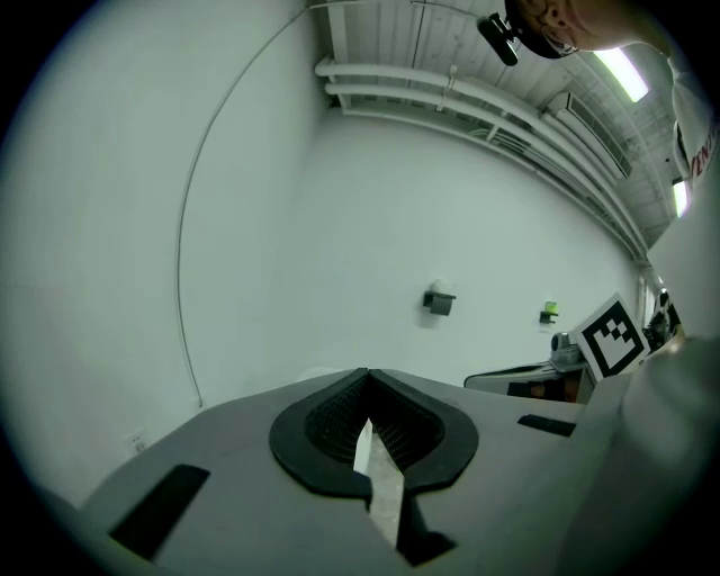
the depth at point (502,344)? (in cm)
Around 109 cm
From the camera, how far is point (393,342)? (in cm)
Around 111 cm
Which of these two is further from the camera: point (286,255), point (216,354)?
Point (286,255)
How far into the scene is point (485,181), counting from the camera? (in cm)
Around 113 cm
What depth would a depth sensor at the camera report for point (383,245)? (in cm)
Around 113 cm
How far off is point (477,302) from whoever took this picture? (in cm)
Around 110 cm
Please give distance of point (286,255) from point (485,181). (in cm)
Around 172 cm
